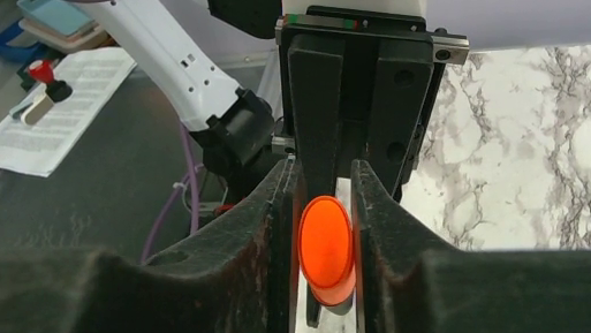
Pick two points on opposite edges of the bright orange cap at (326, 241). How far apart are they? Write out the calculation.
Real size ≈ 3.1 cm
Opposite edges: (324, 196), (329, 306)
Size in pixels = √((329 − 324)² + (306 − 196)²) = 110 px
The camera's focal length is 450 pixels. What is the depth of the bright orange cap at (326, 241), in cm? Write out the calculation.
Distance = focal length × real size ÷ size in pixels = 450 × 3.1 ÷ 110 = 12.7 cm
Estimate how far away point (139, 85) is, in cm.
82.5
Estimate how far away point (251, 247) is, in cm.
7.8
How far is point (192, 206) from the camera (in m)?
0.54
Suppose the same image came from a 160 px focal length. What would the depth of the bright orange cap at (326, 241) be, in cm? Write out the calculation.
Distance = focal length × real size ÷ size in pixels = 160 × 3.1 ÷ 110 = 4.5 cm
